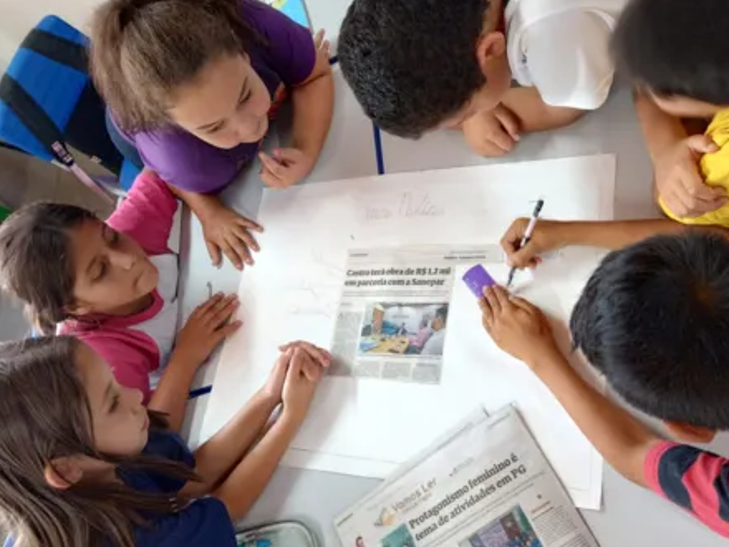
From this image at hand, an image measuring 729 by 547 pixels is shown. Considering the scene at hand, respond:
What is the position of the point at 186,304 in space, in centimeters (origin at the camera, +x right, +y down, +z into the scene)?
(-23, 4, 97)

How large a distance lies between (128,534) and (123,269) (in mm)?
324

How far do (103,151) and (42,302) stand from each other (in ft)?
0.98

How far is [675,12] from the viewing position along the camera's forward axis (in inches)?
19.9

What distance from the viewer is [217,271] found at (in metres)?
0.97

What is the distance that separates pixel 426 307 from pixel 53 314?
0.46 meters

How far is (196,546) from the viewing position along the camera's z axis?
74 centimetres

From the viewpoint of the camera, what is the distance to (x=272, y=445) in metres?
0.80

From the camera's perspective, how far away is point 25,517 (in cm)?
73

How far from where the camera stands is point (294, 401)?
2.64ft

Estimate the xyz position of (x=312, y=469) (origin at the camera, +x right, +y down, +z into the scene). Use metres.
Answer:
(-0.06, 0.21, 0.79)

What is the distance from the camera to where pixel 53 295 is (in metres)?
0.89

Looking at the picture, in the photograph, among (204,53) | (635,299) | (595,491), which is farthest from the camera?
(204,53)

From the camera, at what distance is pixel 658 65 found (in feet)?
1.80

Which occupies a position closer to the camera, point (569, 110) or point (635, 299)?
point (635, 299)

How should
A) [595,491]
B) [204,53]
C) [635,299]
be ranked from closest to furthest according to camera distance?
[635,299], [595,491], [204,53]

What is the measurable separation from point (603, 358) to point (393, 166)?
431 mm

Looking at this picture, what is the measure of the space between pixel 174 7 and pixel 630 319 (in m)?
0.58

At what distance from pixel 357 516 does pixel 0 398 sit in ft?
1.19

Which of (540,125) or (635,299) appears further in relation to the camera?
(540,125)

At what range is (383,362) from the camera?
0.79m

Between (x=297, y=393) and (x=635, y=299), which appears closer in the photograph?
(x=635, y=299)

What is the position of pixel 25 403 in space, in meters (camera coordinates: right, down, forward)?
(-0.32, 0.12, 0.71)
